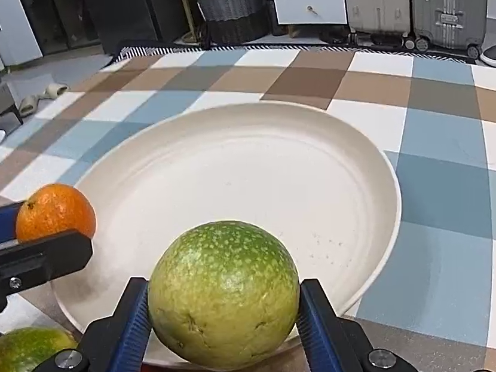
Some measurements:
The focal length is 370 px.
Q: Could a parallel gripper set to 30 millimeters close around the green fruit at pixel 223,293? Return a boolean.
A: false
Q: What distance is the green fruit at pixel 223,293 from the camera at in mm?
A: 96
